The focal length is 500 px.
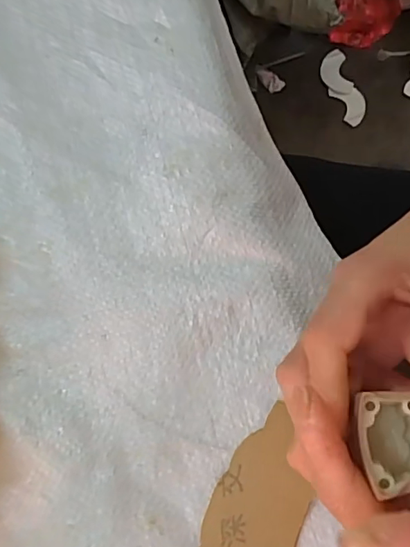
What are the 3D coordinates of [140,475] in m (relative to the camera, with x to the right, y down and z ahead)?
(-0.030, 0.102, 0.253)

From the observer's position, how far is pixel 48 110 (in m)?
0.326

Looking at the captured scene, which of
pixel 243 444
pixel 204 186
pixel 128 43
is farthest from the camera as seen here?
pixel 128 43

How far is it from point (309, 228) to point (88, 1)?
19.8 centimetres

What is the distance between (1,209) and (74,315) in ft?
0.251

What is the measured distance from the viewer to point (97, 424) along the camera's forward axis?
26.6 centimetres

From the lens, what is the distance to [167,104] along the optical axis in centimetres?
31.4

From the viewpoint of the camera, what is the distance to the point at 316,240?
299 millimetres

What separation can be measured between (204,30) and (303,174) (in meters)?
0.172

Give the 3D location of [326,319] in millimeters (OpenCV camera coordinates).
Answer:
(46, 18, 178)

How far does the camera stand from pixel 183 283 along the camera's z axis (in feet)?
0.915

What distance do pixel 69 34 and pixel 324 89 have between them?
2.896 feet

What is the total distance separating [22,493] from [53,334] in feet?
0.266

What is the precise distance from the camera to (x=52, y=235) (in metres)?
0.301

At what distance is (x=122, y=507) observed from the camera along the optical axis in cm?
24.8

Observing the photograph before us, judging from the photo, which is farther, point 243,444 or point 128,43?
point 128,43

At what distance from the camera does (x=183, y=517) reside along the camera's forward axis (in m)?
0.244

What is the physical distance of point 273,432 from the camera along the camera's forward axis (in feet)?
0.800

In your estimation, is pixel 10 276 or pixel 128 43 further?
pixel 128 43

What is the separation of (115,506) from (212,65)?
25.9cm

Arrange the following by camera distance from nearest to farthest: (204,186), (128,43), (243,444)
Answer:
(243,444), (204,186), (128,43)

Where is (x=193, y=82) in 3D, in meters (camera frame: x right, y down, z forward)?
(-0.002, -0.111, 0.315)

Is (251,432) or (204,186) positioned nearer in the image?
(251,432)
